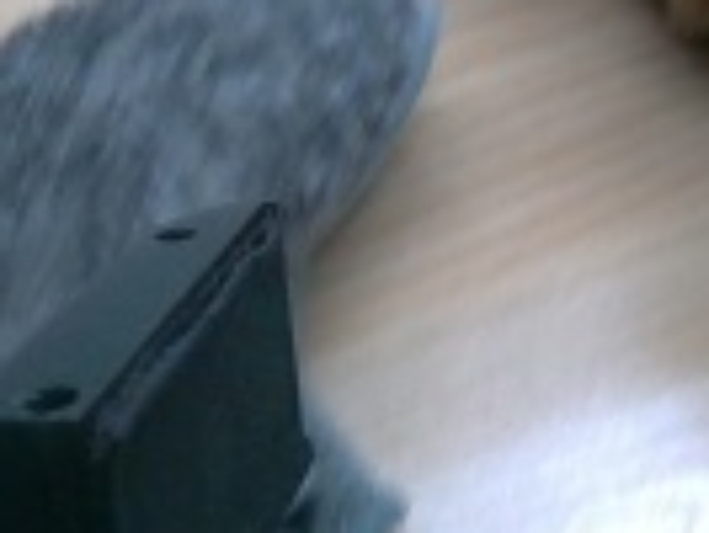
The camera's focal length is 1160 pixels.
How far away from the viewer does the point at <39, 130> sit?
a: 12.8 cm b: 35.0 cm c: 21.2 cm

c

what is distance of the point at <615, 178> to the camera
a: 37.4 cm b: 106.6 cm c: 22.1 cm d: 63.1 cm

c

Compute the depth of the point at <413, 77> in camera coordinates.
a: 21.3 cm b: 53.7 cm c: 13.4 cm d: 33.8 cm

a

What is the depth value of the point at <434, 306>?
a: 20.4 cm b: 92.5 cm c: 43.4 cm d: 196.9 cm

a

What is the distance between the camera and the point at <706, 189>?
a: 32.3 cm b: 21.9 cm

b

